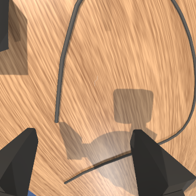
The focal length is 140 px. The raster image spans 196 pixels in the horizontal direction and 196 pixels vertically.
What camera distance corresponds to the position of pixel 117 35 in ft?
0.363

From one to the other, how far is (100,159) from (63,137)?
0.063 m

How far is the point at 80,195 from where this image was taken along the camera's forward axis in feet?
0.732

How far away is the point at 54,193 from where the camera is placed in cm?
21.2

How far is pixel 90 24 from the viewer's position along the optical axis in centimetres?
10.4

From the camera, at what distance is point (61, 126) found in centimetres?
14.4

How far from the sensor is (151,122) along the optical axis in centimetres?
15.8

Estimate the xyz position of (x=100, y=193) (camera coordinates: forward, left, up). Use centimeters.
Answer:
(22.4, -0.9, -17.7)

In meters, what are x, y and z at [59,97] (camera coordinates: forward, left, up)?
(0.125, 0.035, 0.001)

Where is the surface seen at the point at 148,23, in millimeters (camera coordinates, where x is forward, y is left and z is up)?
(108, -46, 65)

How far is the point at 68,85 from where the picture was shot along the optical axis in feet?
0.410

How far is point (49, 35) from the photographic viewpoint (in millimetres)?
103

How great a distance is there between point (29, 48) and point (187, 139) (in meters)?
0.241

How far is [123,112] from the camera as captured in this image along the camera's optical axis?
5.73 inches

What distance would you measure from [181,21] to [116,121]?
0.125 metres
